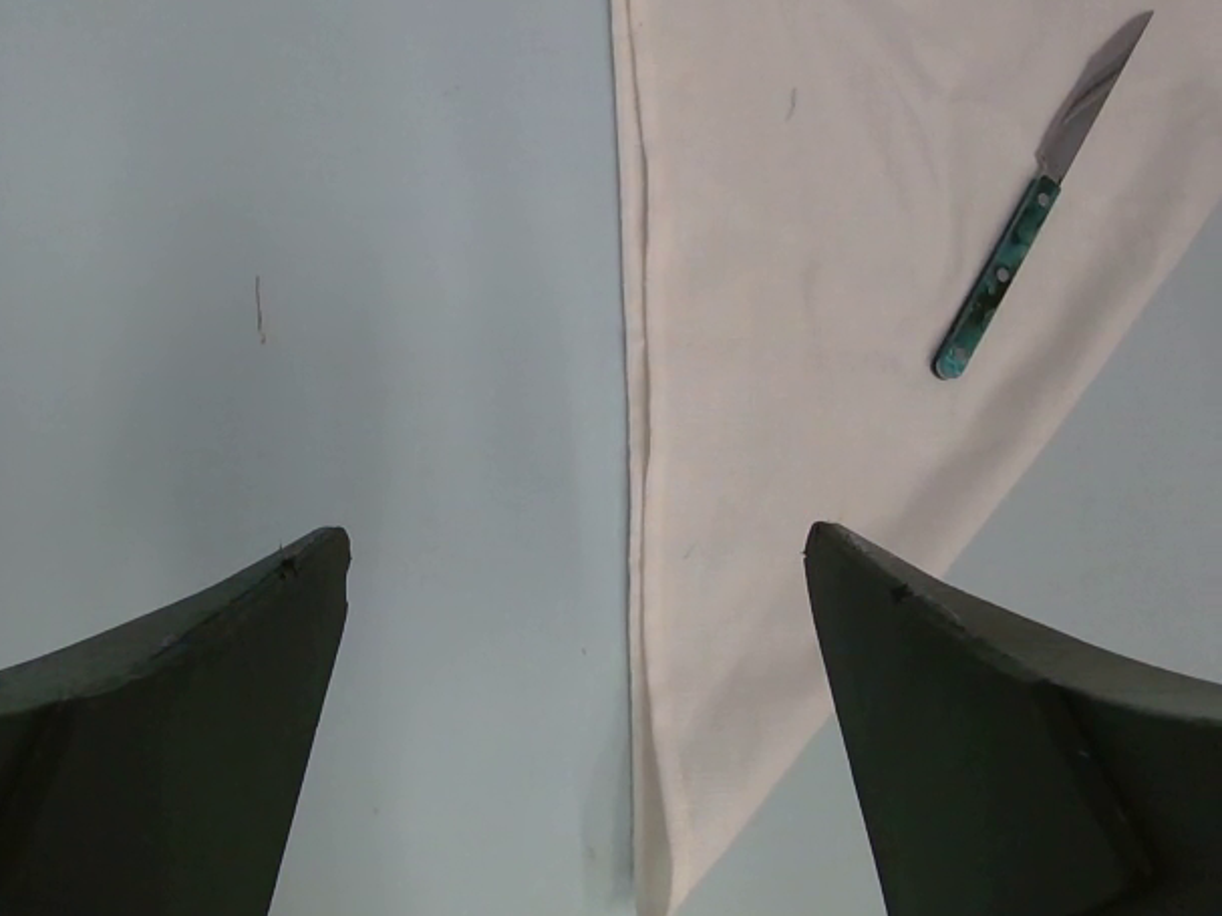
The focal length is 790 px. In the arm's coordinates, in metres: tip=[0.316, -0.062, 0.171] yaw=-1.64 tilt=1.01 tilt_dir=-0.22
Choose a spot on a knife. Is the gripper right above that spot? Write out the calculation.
Knife: pixel (1001, 272)
Spot straight below the gripper: (490, 542)
Error right in the image ≈ 0.235 m
Error up in the image ≈ 0.122 m
Image right, in the arm's axes = (cos(yaw), sin(yaw)) = (cos(-1.64), sin(-1.64)) = (-0.069, -0.998)
Image up, in the arm's axes = (-sin(yaw), cos(yaw)) = (0.998, -0.069)
Move = error right × image right + error up × image up = 0.235 × (-0.069, -0.998) + 0.122 × (0.998, -0.069) = (0.106, -0.243) m
New position = tip + move = (0.316, -0.062) + (0.106, -0.243) = (0.422, -0.305) m
Distance to move = √(0.106² + (-0.243)²) = 0.265 m
Lined up (within 0.02 m)? 0.265 ≥ 0.02, so no
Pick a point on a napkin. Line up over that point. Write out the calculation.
Napkin: pixel (840, 264)
Spot straight below the gripper: (490, 542)
Error right in the image ≈ 0.154 m
Error up in the image ≈ 0.120 m
Image right, in the arm's axes = (cos(yaw), sin(yaw)) = (cos(-1.64), sin(-1.64)) = (-0.069, -0.998)
Image up, in the arm's axes = (-sin(yaw), cos(yaw)) = (0.998, -0.069)
Move = error right × image right + error up × image up = 0.154 × (-0.069, -0.998) + 0.120 × (0.998, -0.069) = (0.109, -0.162) m
New position = tip + move = (0.316, -0.062) + (0.109, -0.162) = (0.425, -0.224) m
Distance to move = √(0.109² + (-0.162)²) = 0.195 m
Lined up before the move (within 0.02 m)? 0.195 ≥ 0.02, so no
